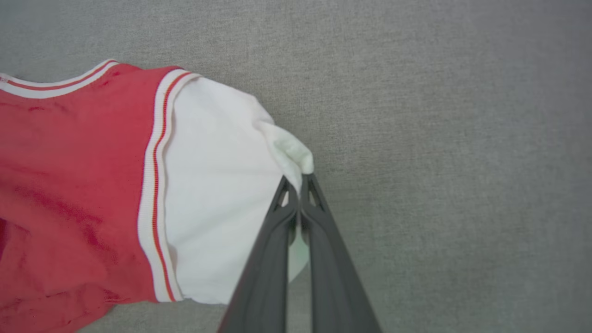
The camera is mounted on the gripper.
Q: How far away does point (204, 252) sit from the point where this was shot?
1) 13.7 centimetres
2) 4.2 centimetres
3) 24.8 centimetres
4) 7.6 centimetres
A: 1
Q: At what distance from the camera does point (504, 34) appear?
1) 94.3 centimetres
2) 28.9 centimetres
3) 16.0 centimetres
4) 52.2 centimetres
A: 3
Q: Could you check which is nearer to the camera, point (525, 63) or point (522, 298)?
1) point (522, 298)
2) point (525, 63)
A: 1
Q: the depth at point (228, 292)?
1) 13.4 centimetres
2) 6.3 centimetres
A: 1
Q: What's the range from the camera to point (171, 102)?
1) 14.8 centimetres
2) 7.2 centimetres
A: 1
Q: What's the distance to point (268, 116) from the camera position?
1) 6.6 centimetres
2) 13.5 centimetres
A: 2
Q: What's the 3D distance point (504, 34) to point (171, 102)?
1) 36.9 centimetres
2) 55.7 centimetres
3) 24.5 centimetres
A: 3
